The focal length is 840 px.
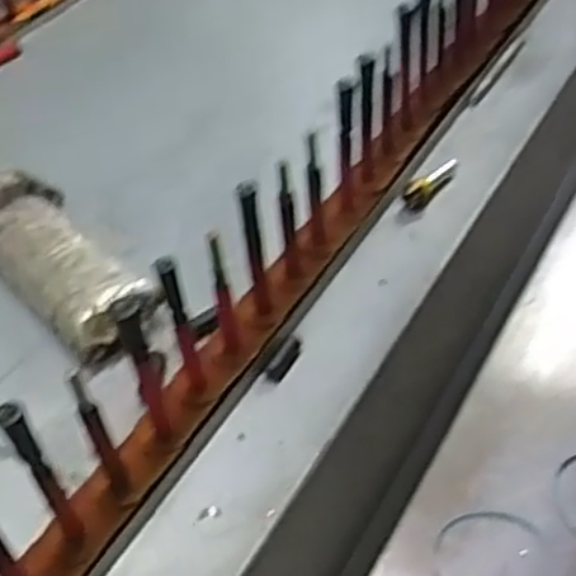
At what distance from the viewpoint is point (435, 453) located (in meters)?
0.853

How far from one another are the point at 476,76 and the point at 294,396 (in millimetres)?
500

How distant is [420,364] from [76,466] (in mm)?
337

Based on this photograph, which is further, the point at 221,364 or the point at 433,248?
the point at 433,248

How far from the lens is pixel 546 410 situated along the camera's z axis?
0.889 m

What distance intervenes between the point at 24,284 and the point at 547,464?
1.741ft

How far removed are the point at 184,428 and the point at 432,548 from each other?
10.95 inches

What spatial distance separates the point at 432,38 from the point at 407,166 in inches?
5.92

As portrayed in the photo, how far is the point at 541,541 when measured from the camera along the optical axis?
0.763 m

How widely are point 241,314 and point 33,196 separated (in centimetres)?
28.9

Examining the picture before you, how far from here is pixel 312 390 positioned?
2.302ft

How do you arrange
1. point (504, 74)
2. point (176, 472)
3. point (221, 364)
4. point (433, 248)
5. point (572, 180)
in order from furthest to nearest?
1. point (572, 180)
2. point (504, 74)
3. point (433, 248)
4. point (221, 364)
5. point (176, 472)

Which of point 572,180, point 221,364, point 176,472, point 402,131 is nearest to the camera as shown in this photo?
point 176,472

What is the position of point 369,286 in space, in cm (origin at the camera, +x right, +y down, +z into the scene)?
(7.7, -0.1, 78.7)

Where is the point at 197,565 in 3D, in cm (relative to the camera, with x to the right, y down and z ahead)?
(-6.5, 20.0, 59.8)

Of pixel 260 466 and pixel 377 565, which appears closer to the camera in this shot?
pixel 260 466

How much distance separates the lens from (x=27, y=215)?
2.778 ft

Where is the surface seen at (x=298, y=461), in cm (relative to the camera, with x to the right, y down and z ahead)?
(0.8, 13.6, 65.2)

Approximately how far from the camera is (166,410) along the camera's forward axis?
0.672 meters

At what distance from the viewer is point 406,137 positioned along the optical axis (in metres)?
0.905

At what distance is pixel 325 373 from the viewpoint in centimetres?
71.6

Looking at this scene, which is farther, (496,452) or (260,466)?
(496,452)

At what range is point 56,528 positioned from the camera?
596 mm
